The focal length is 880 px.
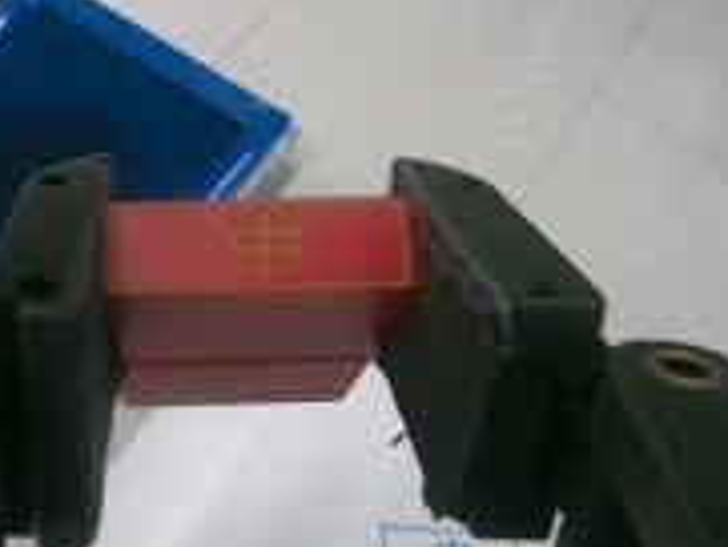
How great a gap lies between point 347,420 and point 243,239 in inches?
4.93

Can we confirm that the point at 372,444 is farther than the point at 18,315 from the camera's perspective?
Yes

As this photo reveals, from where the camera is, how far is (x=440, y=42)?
0.271 metres

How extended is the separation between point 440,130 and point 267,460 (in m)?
0.111

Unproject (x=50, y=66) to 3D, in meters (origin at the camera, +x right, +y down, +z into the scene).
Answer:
(-0.079, -0.053, 0.213)

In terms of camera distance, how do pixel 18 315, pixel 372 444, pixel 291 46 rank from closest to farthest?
pixel 18 315, pixel 372 444, pixel 291 46

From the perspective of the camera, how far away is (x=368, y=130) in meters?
0.247

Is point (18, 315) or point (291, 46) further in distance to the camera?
point (291, 46)

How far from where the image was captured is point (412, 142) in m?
0.249

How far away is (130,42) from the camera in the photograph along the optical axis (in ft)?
0.729

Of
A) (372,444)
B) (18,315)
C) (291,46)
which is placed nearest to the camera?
(18,315)

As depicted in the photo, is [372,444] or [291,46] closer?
[372,444]

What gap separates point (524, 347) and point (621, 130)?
20.9 cm

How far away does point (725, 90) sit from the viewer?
0.954 ft

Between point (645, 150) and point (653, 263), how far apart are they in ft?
0.126

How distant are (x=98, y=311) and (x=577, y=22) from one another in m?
0.245

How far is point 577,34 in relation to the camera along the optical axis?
0.288 meters

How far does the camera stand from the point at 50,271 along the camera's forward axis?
0.237 ft

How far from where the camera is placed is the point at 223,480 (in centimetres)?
18.4

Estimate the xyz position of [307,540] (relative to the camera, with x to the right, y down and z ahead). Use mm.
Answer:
(-12, 56, 183)

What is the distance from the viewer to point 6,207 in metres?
0.190

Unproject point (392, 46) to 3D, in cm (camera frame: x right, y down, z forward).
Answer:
(0.7, -6.6, 26.5)

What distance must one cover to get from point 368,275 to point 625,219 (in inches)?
7.28
